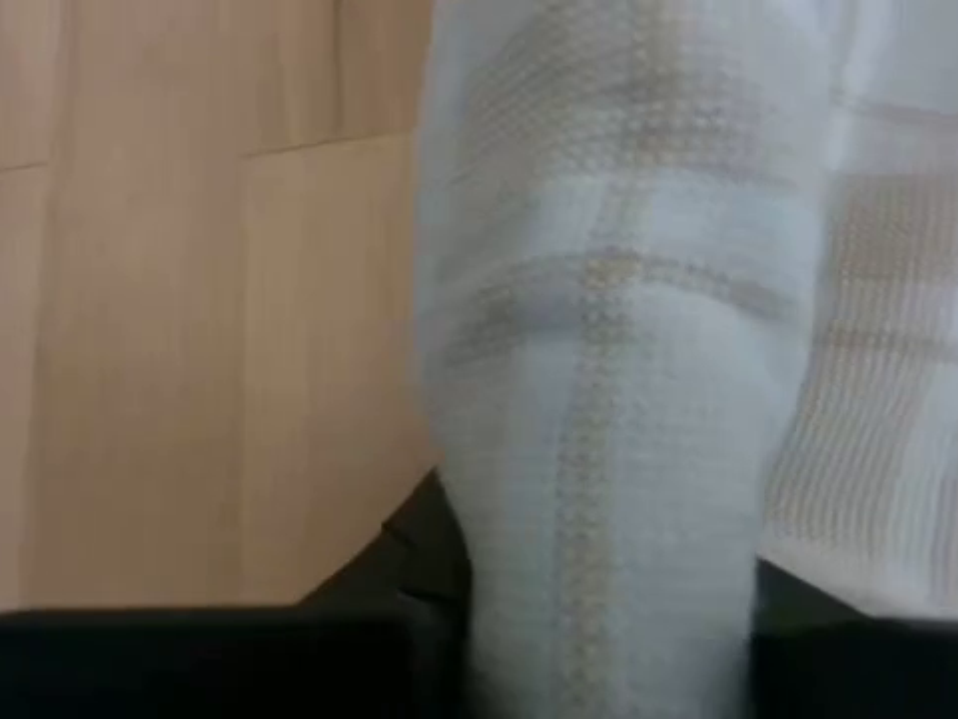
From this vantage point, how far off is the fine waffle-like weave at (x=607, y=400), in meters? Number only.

0.069

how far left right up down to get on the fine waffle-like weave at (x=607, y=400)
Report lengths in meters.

0.003 right / 0.028 up

